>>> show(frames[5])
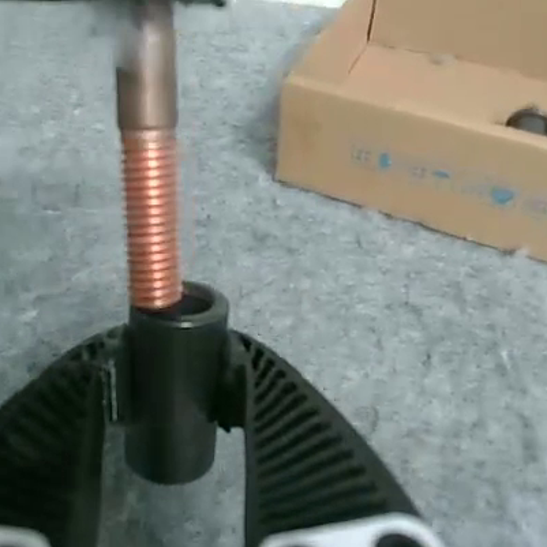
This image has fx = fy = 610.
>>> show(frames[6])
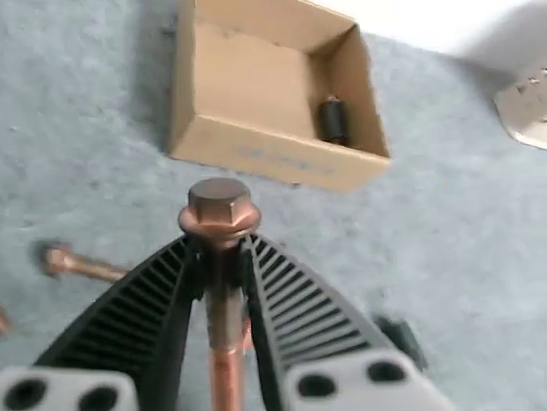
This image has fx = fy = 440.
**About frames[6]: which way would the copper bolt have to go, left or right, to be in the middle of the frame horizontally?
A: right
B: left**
A

